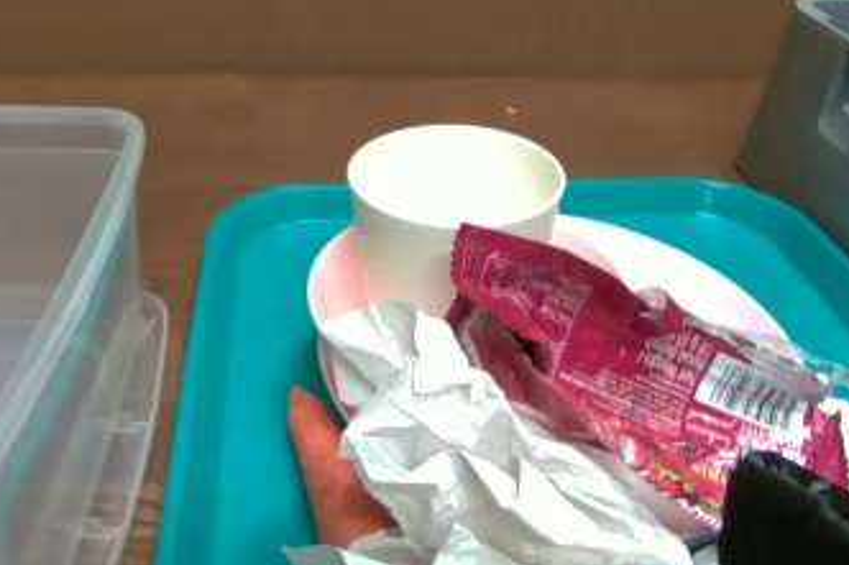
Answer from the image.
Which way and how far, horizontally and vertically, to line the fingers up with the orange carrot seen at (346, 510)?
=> Right 0.6 cm and down 13.3 cm
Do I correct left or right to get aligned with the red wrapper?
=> Right
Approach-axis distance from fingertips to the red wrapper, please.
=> 12.9 cm
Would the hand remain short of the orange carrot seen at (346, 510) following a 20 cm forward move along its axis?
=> No
